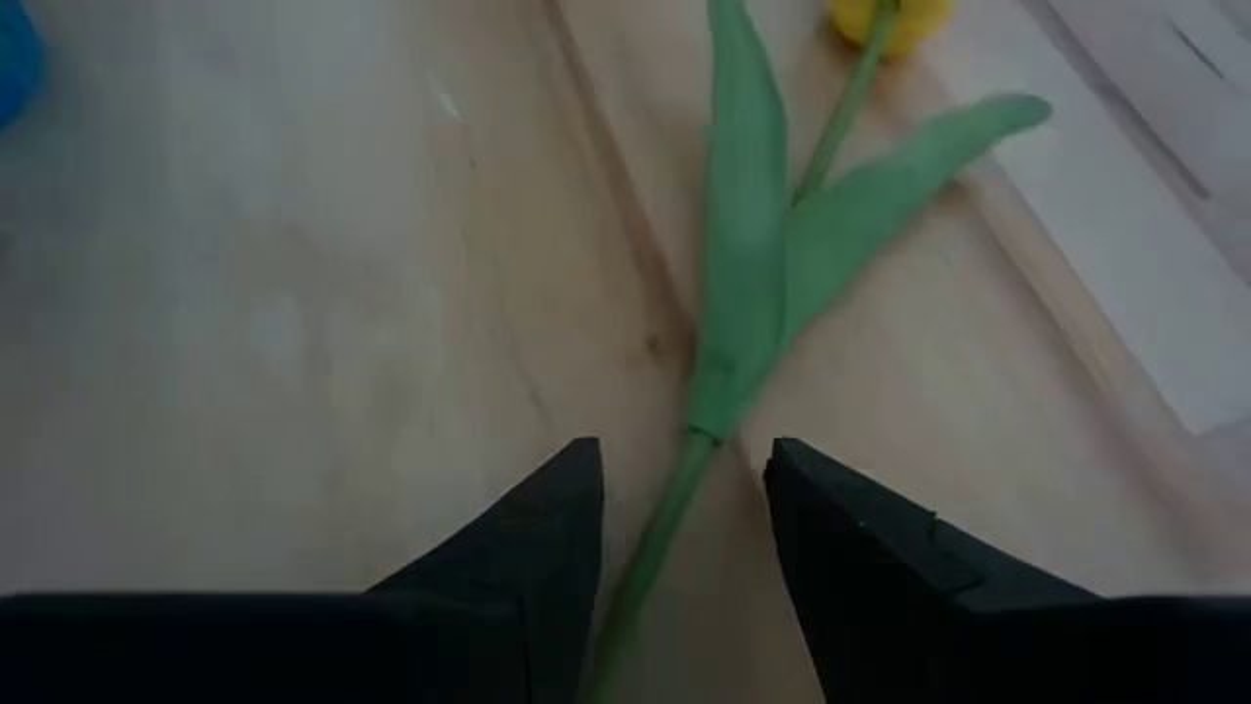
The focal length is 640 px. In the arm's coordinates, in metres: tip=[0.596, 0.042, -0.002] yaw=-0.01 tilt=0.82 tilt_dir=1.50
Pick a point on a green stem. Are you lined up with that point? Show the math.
Green stem: at (677, 489)
Where the gripper would land if lowered straight down: (691, 464)
Error right in the picture ≈ -0.002 m
Error up in the picture ≈ -0.004 m
Picture right, in the arm's axes = (cos(yaw), sin(yaw)) = (cos(-0.01), sin(-0.01)) = (1.000, -0.010)
Picture up, in the arm's axes = (-sin(yaw), cos(yaw)) = (0.010, 1.000)
Move = error right · picture right + error up · picture up = -0.002 · (1.000, -0.010) + (-0.004) · (0.010, 1.000) = (-0.002, -0.004) m
Target = tip + move = (0.596, 0.042) + (-0.002, -0.004) = (0.594, 0.038) m
Distance to move = √((-0.002)² + (-0.004)²) = 0.004 m
Lined up (within 0.02 m)? 0.004 < 0.02, so yes
